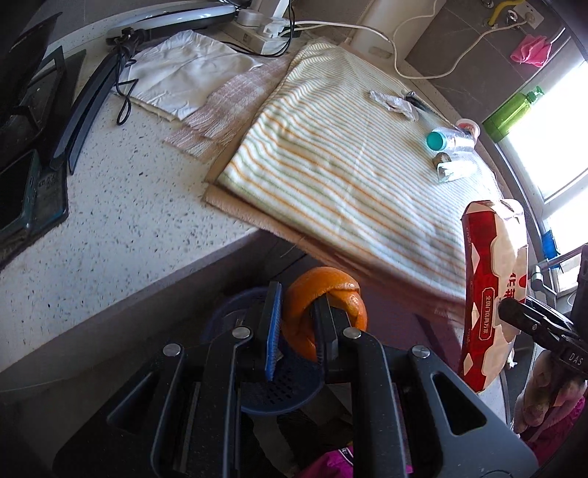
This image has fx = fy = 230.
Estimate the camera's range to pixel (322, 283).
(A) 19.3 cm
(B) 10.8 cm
B
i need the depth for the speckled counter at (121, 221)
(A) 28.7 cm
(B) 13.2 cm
B
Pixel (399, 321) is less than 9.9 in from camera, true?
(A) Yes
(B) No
B
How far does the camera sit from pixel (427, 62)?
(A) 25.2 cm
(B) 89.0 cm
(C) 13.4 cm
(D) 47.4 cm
D
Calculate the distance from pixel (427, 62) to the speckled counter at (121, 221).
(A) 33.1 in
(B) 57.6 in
A
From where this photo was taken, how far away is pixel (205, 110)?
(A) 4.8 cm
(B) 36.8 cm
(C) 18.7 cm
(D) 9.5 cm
C
